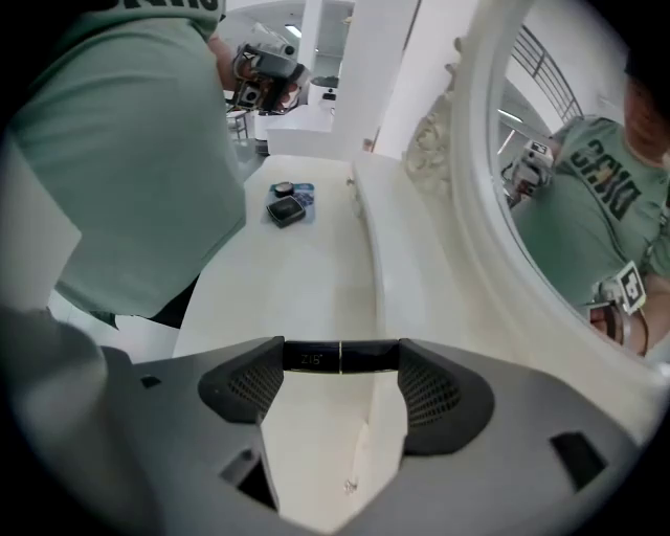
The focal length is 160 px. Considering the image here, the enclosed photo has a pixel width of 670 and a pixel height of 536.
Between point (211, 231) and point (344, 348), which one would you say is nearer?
point (344, 348)

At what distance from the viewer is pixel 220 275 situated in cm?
23.8

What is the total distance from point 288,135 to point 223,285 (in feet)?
2.862

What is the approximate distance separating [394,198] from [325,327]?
254 millimetres

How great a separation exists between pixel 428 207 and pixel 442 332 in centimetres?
21.7

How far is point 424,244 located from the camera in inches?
8.80

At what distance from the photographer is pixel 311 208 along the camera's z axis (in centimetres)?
34.8

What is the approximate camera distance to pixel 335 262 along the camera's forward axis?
287 millimetres

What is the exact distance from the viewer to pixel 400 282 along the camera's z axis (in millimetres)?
183

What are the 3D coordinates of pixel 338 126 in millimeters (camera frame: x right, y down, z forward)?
(9, -706, 665)

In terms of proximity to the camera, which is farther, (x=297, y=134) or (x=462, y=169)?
(x=297, y=134)

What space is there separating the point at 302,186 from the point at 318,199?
6.6 cm

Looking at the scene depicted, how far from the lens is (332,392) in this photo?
0.177m

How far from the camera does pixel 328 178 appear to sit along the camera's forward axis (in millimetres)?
432

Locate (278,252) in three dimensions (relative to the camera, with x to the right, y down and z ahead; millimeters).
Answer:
(-107, -18, 280)

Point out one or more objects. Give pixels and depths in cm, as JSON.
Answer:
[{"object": "compact", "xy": [287, 213], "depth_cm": 31.0}, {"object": "slim black tube", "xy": [340, 356], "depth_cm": 8.5}]

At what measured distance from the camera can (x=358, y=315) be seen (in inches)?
9.59

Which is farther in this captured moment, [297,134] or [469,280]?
[297,134]
